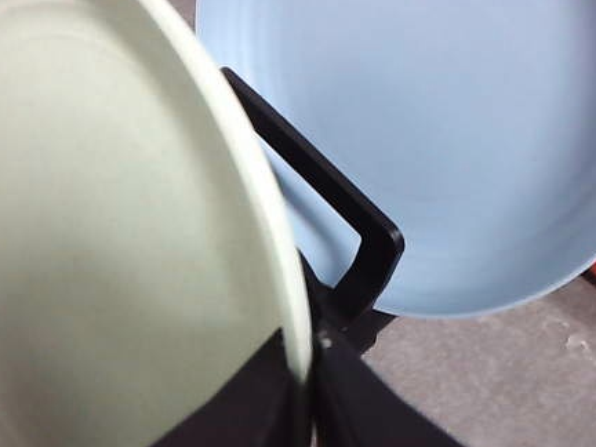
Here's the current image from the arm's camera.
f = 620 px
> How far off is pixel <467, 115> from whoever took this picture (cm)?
approx. 23.4 cm
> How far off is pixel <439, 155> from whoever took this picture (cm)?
approx. 24.3 cm
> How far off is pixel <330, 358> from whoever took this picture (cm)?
approx. 11.2 cm
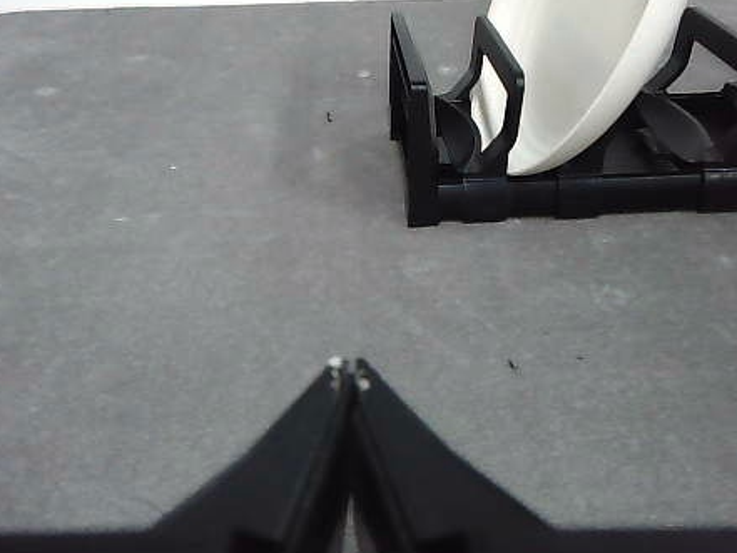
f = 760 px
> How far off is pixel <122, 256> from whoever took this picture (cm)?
approx. 37.3 cm
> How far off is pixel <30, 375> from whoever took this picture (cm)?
approx. 30.6 cm
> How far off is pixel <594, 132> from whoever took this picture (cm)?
approx. 34.3 cm
